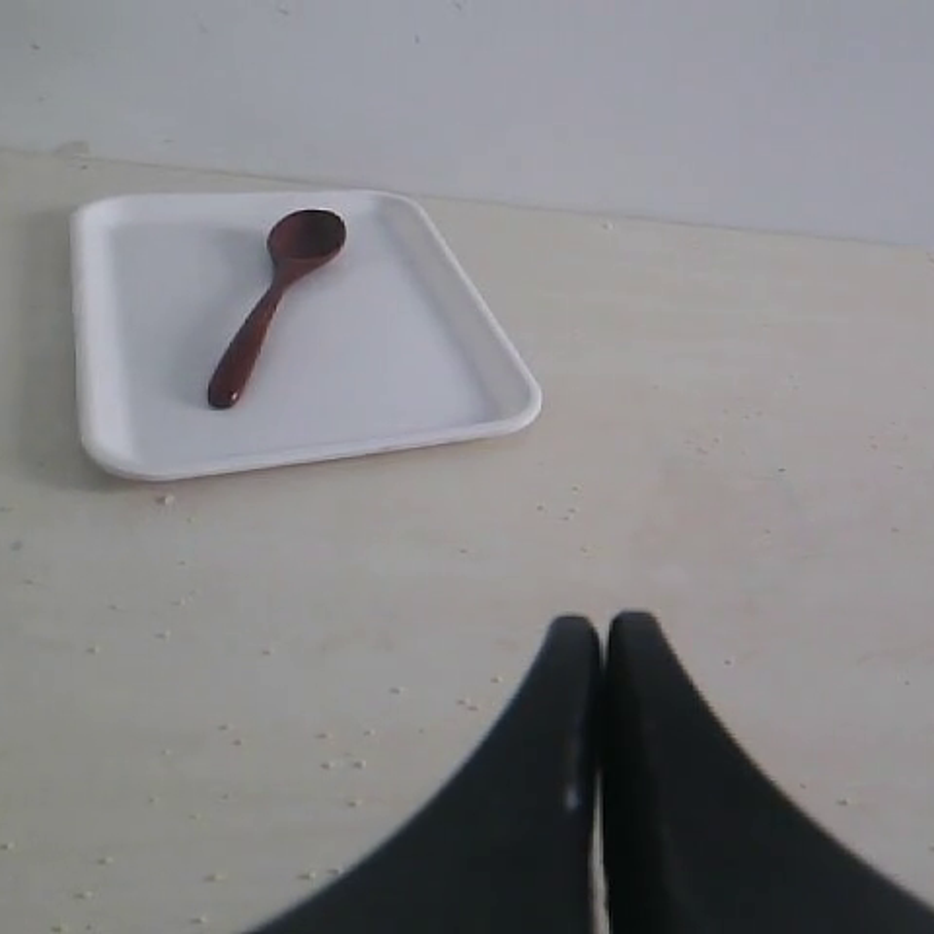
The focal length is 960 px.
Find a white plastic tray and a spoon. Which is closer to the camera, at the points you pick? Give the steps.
White plastic tray: pixel (388, 355), depth ≈ 48.9 cm
Spoon: pixel (306, 238), depth ≈ 55.9 cm
Compare the depths: 48.9 < 55.9
Answer: white plastic tray
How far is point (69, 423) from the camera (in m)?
0.408
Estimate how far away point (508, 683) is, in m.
0.335
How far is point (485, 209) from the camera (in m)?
0.657
